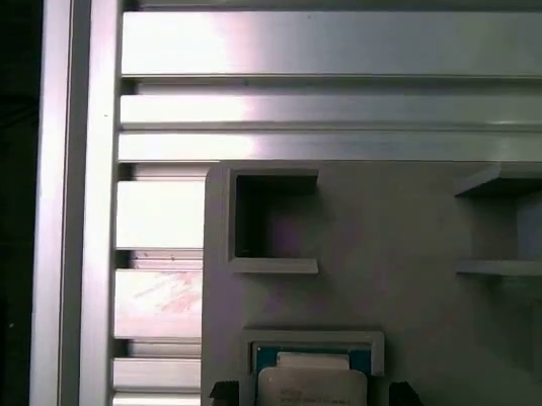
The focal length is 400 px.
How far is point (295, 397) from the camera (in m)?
0.155
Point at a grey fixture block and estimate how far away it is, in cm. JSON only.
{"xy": [532, 214], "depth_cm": 16.0}
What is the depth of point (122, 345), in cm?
18.2
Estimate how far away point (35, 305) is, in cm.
17.9
